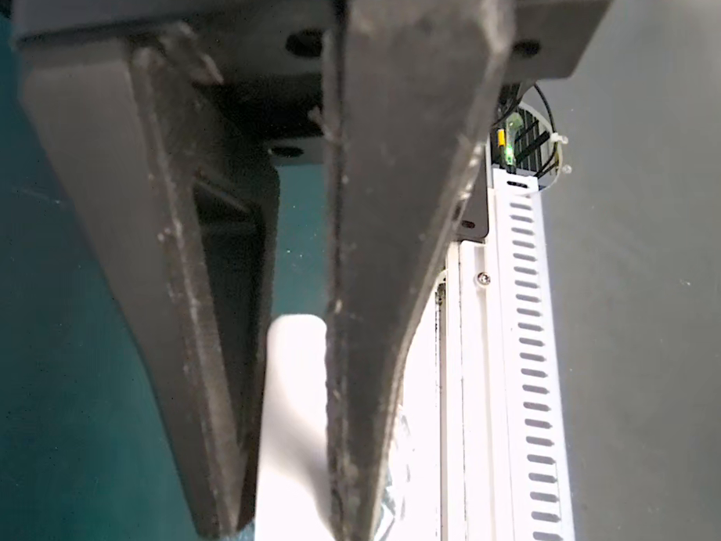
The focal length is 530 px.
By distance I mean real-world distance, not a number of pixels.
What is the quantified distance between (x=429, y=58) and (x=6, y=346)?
32.3cm

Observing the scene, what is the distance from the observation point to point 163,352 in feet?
0.279

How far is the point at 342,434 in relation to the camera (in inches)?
3.34

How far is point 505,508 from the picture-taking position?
0.328m

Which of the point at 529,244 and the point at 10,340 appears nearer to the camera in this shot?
the point at 10,340

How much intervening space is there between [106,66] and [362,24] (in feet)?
0.114

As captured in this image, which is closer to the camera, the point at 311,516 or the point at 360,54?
the point at 360,54

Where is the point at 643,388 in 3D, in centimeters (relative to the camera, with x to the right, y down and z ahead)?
(19.3, 7.8, 39.0)

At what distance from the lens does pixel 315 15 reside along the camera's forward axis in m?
0.068

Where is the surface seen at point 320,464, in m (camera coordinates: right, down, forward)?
(-0.008, 0.034, 0.097)

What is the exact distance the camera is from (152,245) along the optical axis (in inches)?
3.10

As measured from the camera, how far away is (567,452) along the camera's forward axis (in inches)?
13.99

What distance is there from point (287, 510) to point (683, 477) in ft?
1.202

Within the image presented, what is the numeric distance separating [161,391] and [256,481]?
0.087 feet

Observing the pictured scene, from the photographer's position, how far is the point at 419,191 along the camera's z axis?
7.4 centimetres

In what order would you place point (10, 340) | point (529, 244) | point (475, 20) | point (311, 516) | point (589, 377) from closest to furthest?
point (475, 20), point (311, 516), point (10, 340), point (589, 377), point (529, 244)

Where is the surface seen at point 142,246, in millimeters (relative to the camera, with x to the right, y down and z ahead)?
(-34, -3, 79)

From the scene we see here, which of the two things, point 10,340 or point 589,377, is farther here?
point 589,377

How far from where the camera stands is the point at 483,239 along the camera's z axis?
0.402 metres

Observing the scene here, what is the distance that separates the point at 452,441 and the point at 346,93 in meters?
0.301

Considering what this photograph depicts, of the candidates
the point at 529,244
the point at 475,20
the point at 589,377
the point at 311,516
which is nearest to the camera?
the point at 475,20

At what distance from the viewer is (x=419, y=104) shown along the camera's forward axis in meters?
0.069
